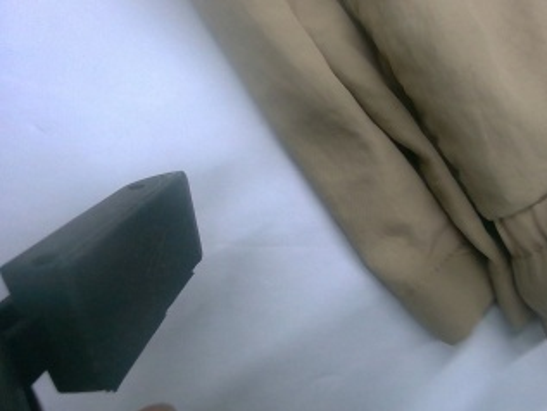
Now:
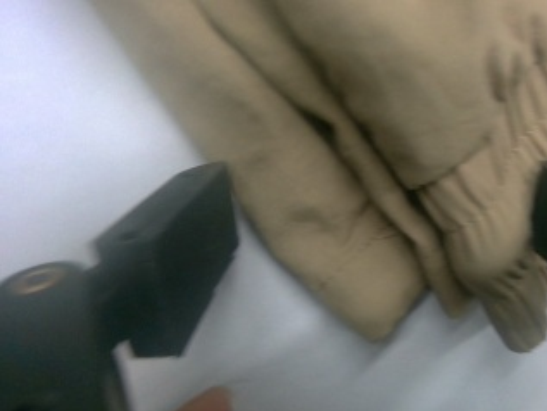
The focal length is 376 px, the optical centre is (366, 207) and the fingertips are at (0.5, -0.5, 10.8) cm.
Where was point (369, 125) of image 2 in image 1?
[460, 165]
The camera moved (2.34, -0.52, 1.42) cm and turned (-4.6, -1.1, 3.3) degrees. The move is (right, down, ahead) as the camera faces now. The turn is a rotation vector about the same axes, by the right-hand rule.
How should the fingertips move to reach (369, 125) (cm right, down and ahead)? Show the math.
Match in image 1: (460, 165)
Lens distortion: small
Corrected for the turn = (460, 165) rotated by (4.6, 1.1, -3.3) degrees = (465, 128)
Parallax in x = 465 - 369 = 96 px
Pixels from centre = 465 - 366 = 99 px
Depth = (focal length * move right - pixels from centre * move ahead) / parallax = (376 * 2.34 - 99 * 1.42) / 96 = (879.84 - 140.58) / 96 = 739.26 / 96 = 7.7 cm
Right of the camera = (x - centre x) * depth / focal length = (369 - 366) * 7.7 / 376 = 0.1 cm
Down from the camera = (y - centre y) * depth / focal length = (125 - 207) * 7.7 / 376 = -1.7 cm
Offset = (right, down, depth) - fingertips = (0.1, -1.7, 7.7) - (0.5, -0.5, 10.8) = (-0.4, -1.2, -3.1) cm
Would the fingertips close on that exact spot? no
